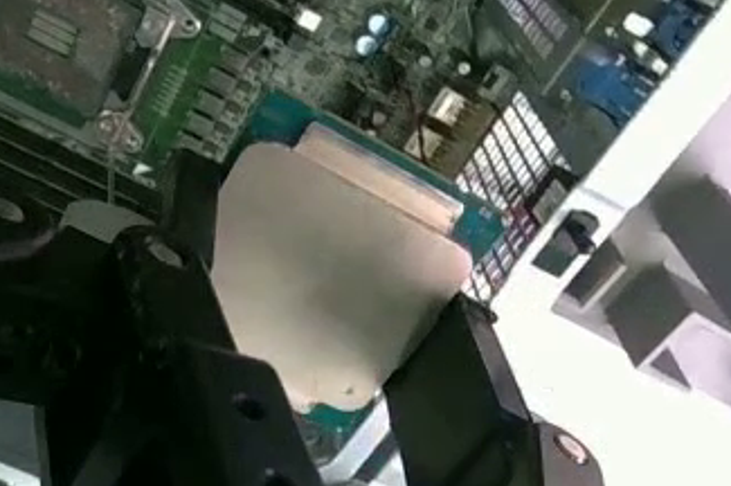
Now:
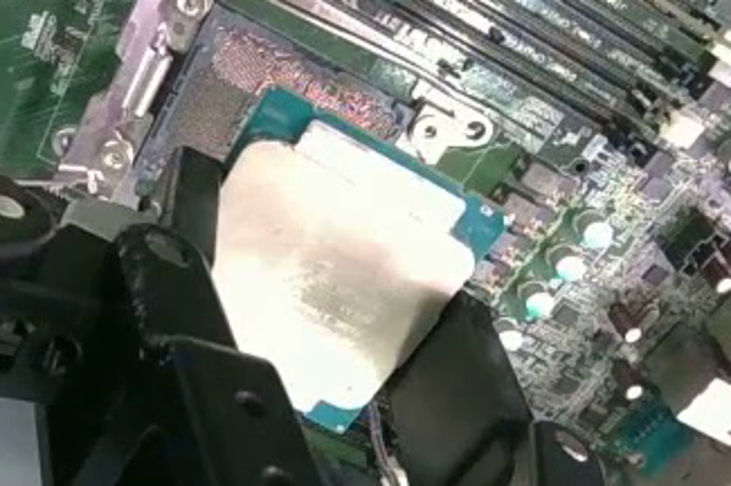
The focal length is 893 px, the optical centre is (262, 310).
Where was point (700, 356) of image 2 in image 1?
hidden
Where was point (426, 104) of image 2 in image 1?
[150, 7]
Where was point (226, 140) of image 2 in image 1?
[22, 34]
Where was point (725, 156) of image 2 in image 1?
[355, 43]
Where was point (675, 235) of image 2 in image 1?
[340, 103]
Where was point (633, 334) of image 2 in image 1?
hidden
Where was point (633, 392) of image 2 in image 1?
hidden
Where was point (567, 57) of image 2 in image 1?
out of view
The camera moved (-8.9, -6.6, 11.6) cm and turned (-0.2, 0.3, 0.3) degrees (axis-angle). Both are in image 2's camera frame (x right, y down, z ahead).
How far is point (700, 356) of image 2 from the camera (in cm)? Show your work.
Same point in image 1: hidden, so can't triangulate
Depth ~ 25.8 cm
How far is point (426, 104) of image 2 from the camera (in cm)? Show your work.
Same point in image 1: (150, 7)
Lens distortion: small
With the camera's turn undone = (150, 7) rotated by (0.2, -0.3, -0.3) degrees = (144, 4)
Parallax in x = 144 - 426 = -282 px
Pixels from centre = 144 - 262 = -118 px
Depth = (focal length * move right - pixels from centre * move ahead) / parallax = (893 * (-8.9) - (-118) * 11.6) / (-282) = (-7947.7 - (-1368.8)) / (-282) = -6578.9 / (-282) = 23.3 cm
